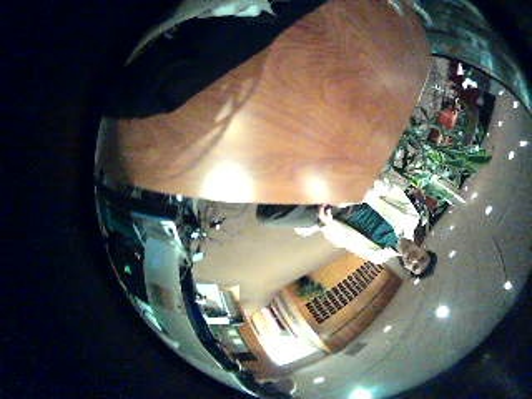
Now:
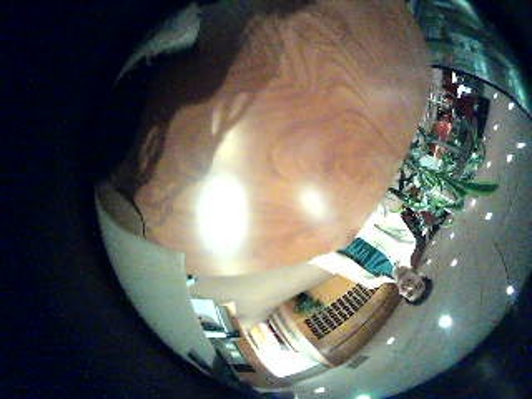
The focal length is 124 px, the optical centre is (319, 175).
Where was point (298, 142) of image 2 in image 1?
[341, 80]
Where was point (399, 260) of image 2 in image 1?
[404, 232]
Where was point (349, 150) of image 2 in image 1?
[368, 97]
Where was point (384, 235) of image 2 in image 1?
[389, 206]
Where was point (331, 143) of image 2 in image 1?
[358, 88]
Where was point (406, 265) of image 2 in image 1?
[410, 238]
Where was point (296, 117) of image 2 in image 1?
[341, 65]
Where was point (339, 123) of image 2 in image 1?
[363, 76]
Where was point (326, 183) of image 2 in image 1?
[353, 118]
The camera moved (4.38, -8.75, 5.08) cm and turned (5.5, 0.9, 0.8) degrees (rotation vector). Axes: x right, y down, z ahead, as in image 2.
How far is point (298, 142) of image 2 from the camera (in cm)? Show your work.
Same point in image 1: (341, 80)
Lens distortion: too large to triangulate
Estimated depth ≈ 10.5 cm
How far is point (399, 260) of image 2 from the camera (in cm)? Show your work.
Same point in image 1: (404, 232)
Lens distortion: too large to triangulate
Estimated depth ≈ 54.4 cm
